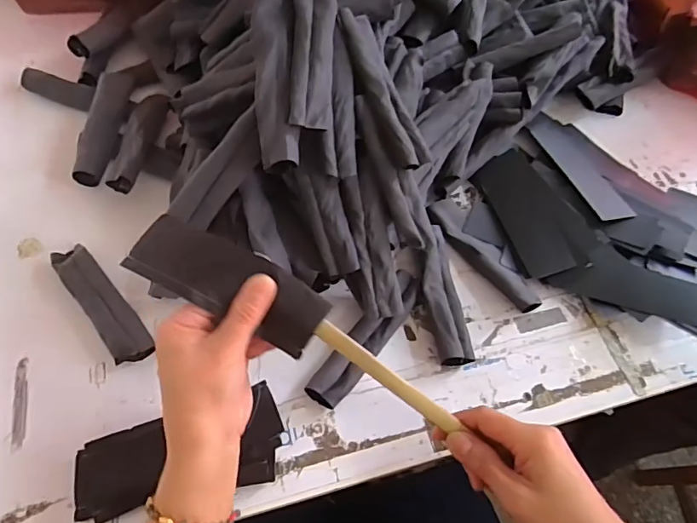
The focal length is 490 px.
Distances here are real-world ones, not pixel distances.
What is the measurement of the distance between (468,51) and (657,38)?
28.8cm

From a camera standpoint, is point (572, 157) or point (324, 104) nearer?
point (324, 104)

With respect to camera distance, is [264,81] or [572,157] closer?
[264,81]

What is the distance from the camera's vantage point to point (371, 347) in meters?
0.453

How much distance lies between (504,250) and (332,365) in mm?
218

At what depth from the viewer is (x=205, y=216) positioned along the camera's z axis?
0.459 meters

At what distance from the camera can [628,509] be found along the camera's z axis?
42.42 inches

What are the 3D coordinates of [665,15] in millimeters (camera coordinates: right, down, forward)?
(413, -321, 644)

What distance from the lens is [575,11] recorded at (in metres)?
0.627

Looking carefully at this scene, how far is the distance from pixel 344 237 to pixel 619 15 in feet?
1.641

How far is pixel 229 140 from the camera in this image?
17.30 inches

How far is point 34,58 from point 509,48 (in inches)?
23.86

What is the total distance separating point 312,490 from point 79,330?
0.260m

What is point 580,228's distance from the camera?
19.81 inches

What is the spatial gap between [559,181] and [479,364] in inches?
9.32

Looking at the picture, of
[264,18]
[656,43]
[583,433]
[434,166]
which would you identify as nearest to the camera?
[264,18]

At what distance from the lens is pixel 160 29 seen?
1.935ft

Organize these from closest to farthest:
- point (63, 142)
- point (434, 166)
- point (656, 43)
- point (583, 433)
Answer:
point (434, 166)
point (63, 142)
point (656, 43)
point (583, 433)

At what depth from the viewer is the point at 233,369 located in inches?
13.08

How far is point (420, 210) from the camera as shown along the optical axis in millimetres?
455

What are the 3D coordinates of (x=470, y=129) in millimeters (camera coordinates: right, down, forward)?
(134, -144, 539)

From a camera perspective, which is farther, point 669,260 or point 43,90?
point 43,90

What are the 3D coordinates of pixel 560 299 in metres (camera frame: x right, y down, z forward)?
(0.214, 0.038, 0.500)
